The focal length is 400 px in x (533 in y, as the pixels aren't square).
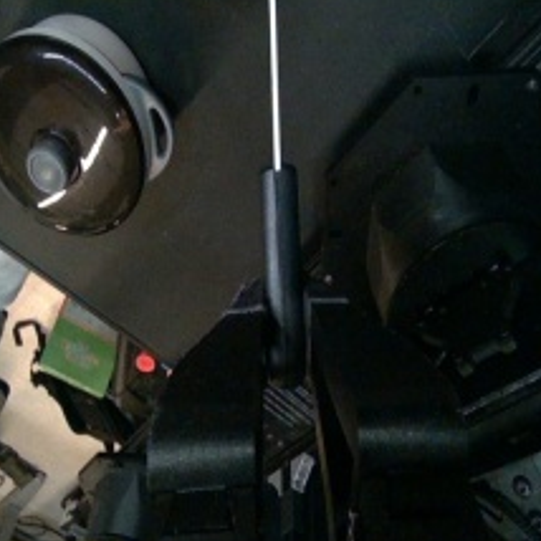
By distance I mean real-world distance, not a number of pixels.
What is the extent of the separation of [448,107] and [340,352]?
267 millimetres

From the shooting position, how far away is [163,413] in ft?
0.246

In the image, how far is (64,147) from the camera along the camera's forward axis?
252mm

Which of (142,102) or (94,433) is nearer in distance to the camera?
(142,102)

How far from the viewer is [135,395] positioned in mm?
780

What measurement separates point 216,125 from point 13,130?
0.472ft

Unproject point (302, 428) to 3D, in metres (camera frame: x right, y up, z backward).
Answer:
(0.042, -0.157, -0.532)

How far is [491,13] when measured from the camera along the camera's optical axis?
0.897 feet

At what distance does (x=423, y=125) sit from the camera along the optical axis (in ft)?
0.998

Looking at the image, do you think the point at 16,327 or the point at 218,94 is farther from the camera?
the point at 16,327

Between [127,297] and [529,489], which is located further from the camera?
[127,297]

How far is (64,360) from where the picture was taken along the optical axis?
1.194 metres

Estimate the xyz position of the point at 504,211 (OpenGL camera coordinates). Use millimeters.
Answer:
(156, 30, -266)

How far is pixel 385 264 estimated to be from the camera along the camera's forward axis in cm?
29.6

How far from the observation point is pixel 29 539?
7.487 feet

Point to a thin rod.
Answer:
(274, 79)

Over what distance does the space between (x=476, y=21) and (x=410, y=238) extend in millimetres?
124

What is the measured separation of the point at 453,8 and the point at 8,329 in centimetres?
163.5
